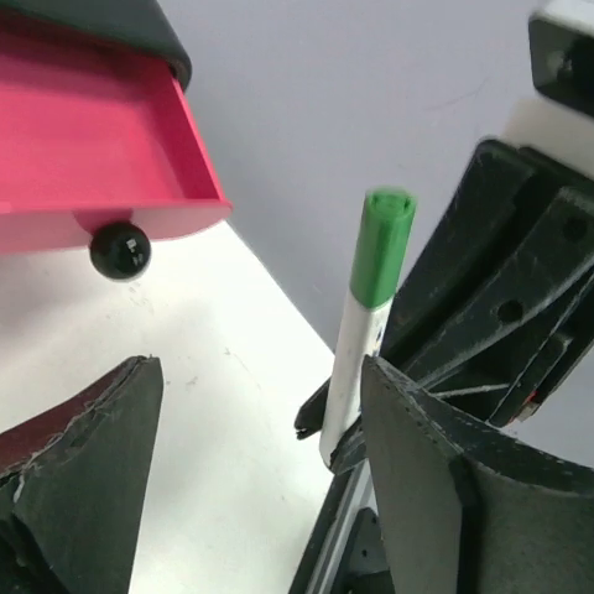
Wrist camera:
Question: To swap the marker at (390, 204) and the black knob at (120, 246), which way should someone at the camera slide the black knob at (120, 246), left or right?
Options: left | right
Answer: right

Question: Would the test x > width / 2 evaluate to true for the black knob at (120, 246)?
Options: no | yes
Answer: no

